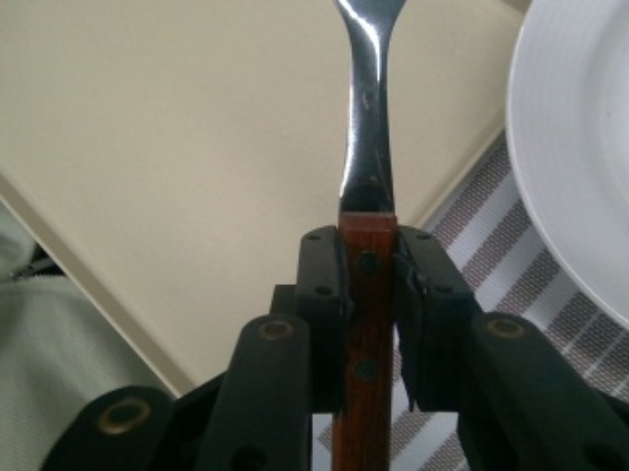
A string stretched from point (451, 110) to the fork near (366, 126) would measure 13.3 cm.
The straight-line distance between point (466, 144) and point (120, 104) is 20.8 cm.
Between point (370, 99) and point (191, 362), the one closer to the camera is point (370, 99).
